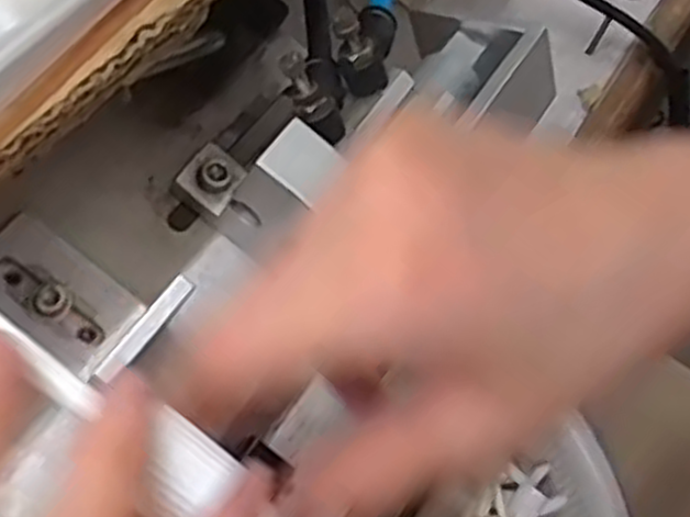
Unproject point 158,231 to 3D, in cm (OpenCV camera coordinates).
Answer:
(-6.5, -1.0, 31.3)

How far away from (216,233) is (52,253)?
0.056 m

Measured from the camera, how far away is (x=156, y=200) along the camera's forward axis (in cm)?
31.6

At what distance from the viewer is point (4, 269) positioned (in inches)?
11.34

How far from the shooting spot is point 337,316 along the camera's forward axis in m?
0.167

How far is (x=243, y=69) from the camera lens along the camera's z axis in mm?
338

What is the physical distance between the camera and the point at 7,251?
0.289 metres

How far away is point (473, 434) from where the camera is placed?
188 mm

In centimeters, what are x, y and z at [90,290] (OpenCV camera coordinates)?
(-8.3, 1.0, 29.4)

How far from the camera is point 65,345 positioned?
289 mm

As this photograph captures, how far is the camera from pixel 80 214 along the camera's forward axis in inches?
12.04

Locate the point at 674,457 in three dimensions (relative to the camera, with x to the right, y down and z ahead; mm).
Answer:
(189, 113, 484)

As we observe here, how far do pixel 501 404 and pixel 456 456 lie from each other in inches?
0.66

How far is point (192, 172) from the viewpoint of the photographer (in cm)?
30.8
